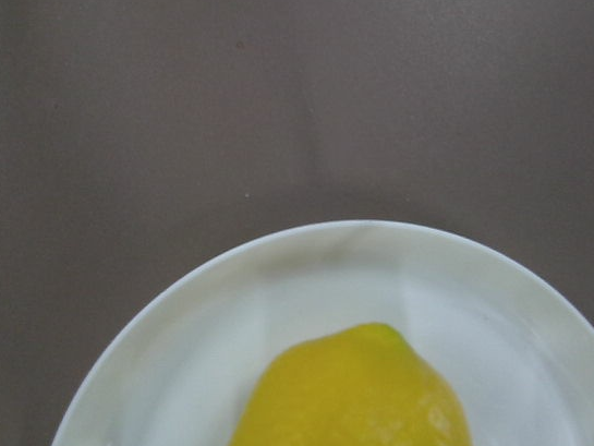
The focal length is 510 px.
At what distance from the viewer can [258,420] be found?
140mm

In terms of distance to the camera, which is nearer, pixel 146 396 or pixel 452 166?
pixel 146 396

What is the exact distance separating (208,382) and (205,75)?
0.100 meters

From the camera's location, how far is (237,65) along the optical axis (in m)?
0.173

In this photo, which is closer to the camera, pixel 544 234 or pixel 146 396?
pixel 146 396

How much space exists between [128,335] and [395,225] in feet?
0.277

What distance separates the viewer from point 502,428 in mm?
158

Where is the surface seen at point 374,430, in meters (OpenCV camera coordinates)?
(0.020, 0.052, 0.129)

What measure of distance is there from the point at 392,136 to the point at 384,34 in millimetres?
37

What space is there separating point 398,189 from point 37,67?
0.417 ft

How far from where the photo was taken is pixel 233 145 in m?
0.171

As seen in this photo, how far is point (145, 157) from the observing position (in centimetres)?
16.9

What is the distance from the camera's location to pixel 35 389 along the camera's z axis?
16.2 cm

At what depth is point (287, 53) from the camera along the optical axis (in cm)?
17.4

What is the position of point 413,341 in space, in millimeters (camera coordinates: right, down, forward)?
(36, 37, 158)

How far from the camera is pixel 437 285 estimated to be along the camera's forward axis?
0.518 ft

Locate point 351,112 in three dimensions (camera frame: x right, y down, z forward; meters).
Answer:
(0.019, -0.038, 0.174)

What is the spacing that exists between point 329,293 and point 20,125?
0.115m

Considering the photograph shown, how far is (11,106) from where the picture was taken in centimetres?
16.7

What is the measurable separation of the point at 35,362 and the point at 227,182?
8.3 cm
